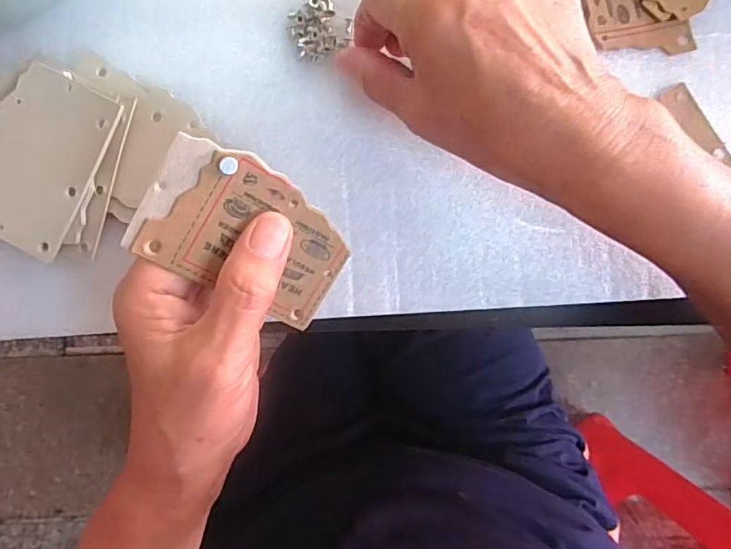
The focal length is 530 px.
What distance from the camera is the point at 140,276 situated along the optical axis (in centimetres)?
20.7

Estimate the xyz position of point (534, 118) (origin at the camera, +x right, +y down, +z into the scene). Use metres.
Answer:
(0.063, -0.059, 0.201)

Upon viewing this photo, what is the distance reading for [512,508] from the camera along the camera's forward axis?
36.9 cm

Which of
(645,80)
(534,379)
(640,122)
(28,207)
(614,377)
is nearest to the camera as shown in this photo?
(640,122)

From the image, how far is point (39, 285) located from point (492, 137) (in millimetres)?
232

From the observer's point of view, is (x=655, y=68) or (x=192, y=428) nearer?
(x=192, y=428)

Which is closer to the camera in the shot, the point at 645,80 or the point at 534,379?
the point at 645,80

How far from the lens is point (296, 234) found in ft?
0.720

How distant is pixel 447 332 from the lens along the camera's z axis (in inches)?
17.61

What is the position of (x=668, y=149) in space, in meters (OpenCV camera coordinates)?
(0.112, -0.047, 0.200)

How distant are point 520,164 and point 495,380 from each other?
0.878 feet

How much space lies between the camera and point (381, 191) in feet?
0.916

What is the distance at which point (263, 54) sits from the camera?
0.904 feet

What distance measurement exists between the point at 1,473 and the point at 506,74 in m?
1.164

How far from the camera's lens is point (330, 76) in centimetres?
27.8

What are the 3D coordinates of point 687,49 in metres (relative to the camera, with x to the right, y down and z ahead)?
(0.176, -0.124, 0.293)

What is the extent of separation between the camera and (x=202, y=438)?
0.693ft

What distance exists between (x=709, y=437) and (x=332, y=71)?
1135 millimetres

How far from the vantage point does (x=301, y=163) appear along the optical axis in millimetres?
277

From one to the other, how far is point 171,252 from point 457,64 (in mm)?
133

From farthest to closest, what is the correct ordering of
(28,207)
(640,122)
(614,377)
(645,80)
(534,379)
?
(614,377) → (534,379) → (645,80) → (28,207) → (640,122)

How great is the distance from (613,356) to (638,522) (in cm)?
32.1

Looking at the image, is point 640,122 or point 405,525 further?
point 405,525
